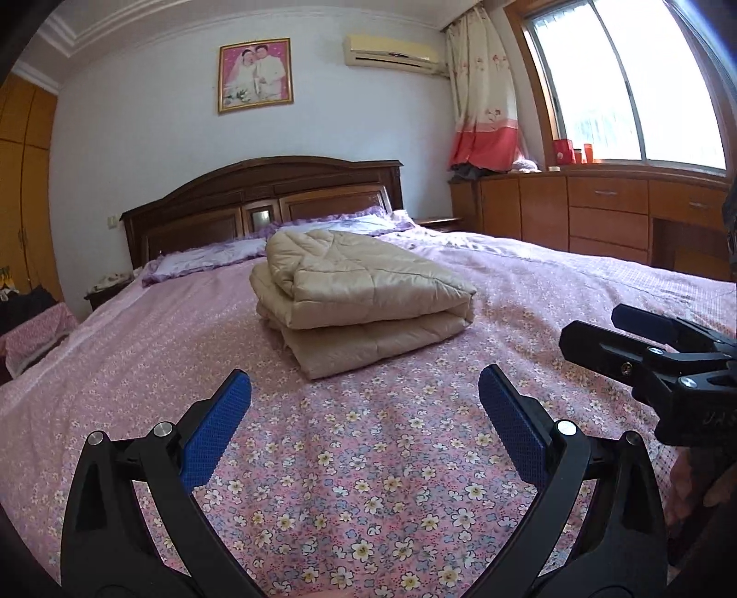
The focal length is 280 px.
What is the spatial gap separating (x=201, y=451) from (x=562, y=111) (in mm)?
2450

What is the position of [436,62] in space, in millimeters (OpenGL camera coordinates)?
(625, 1995, -1748)

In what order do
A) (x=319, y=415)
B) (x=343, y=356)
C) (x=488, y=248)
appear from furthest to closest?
1. (x=488, y=248)
2. (x=343, y=356)
3. (x=319, y=415)

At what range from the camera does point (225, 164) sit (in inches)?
63.29

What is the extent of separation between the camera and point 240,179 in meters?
1.634

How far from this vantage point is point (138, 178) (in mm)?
1382

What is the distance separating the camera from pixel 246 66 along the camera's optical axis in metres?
1.427

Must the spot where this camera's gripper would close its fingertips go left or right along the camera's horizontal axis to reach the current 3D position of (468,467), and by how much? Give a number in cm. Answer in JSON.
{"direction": "right", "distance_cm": 6.8}

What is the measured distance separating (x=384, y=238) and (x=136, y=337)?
1156 millimetres

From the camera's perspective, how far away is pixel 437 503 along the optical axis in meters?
0.126

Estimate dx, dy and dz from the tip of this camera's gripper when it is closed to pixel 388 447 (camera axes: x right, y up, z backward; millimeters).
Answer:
(18, -75, -48)

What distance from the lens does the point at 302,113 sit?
1.689 m

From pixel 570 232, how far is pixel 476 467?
5.230ft

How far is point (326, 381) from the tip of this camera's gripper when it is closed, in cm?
15.4

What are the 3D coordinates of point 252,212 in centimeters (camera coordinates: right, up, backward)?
(-72.5, 52.7, -166.7)

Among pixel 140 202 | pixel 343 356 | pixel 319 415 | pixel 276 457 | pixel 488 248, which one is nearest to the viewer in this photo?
pixel 276 457

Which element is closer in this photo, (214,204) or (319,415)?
(319,415)

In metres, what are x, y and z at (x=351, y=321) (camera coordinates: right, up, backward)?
(-0.013, -0.029, -0.288)

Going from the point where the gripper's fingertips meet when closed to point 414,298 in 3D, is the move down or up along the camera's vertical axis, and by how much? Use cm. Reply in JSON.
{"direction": "up", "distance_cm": 3.0}

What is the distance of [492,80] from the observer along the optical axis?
154.6 centimetres

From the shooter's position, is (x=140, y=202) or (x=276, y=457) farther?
(x=140, y=202)

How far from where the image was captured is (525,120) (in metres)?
1.571

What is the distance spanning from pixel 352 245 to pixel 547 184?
4.954 feet

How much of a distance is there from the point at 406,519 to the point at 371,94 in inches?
93.53

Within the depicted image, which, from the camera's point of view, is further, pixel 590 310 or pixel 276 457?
pixel 590 310

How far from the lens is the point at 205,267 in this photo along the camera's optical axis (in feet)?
3.903

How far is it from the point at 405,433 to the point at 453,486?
6.0 cm
